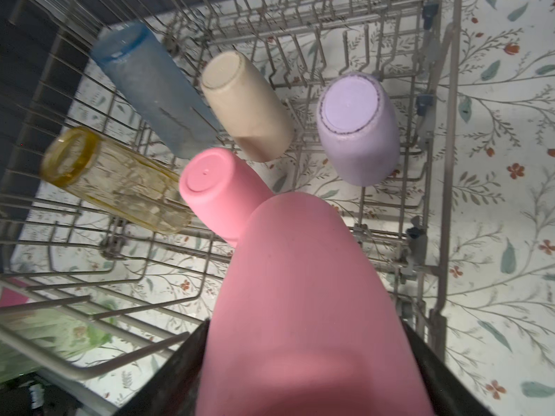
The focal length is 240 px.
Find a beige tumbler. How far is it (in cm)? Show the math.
Position in the image: (246, 105)
Endpoints: (221, 124), (272, 89)
Size in the image = √((272 − 221)² + (124 − 89)²) = 62 px
Actual size ≈ 6.6 cm
Distance from the camera = focal length × actual size / size in the image = 240 × 6.6 / 62 = 25.5 cm
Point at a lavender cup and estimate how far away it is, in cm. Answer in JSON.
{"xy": [358, 130], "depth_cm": 17.3}
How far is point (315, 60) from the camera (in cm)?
38.2
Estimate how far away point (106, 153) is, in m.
0.24
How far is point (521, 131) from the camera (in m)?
0.27
